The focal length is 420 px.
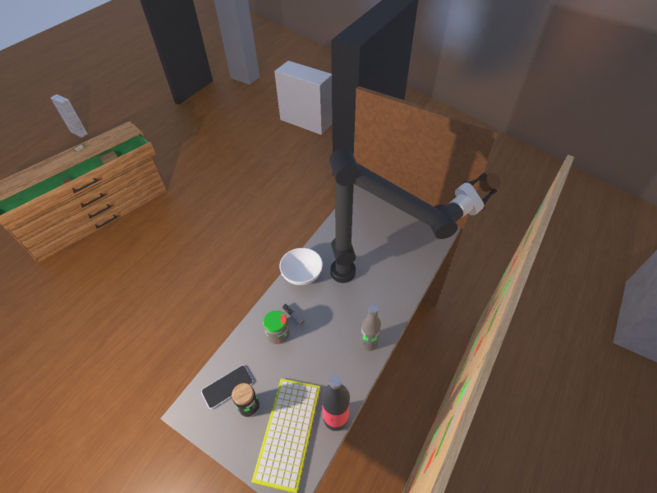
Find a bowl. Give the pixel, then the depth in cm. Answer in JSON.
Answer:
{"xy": [300, 266], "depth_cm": 162.8}

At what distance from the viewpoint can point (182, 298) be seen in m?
2.30

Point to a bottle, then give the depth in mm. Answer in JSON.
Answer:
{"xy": [370, 329], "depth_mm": 1295}

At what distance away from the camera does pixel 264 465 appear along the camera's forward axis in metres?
1.18

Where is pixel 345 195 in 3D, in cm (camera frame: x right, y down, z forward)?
(5.0, -15.1, 125.0)

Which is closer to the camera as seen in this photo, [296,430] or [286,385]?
[296,430]

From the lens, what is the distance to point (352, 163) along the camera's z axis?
1159 millimetres

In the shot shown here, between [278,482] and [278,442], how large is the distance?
10.4 centimetres

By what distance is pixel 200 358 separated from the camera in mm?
2080

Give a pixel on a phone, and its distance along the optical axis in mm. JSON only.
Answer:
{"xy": [225, 386], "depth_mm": 1333}

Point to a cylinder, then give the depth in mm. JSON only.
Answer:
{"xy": [489, 182], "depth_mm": 1365}

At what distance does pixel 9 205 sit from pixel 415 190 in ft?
6.91

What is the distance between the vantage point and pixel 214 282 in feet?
7.76

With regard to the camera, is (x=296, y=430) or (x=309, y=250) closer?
(x=296, y=430)

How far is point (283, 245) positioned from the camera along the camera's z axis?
2.52 m

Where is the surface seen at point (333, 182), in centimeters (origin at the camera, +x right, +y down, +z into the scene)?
(3.1, -43.4, 286.1)

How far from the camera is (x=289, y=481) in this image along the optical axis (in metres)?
1.16

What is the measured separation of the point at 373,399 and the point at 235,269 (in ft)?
3.47

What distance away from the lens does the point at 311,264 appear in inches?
63.90

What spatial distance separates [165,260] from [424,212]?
5.742 ft

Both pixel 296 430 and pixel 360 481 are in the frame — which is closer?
pixel 296 430
